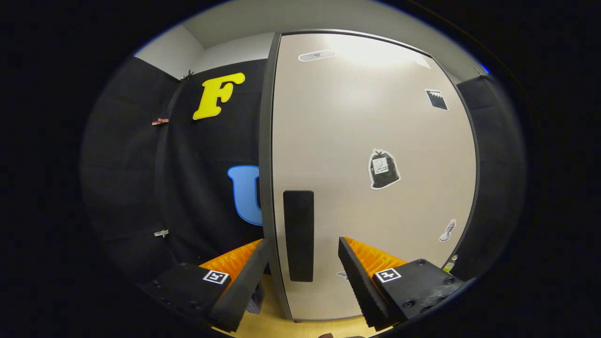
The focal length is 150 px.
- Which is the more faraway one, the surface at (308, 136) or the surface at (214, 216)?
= surface at (214, 216)
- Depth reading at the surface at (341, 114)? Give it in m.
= 0.156
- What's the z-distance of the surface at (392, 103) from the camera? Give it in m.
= 0.153
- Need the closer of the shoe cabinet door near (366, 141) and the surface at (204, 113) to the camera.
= shoe cabinet door near (366, 141)
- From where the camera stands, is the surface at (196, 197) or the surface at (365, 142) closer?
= surface at (365, 142)
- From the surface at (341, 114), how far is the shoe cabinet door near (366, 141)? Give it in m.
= 0.044
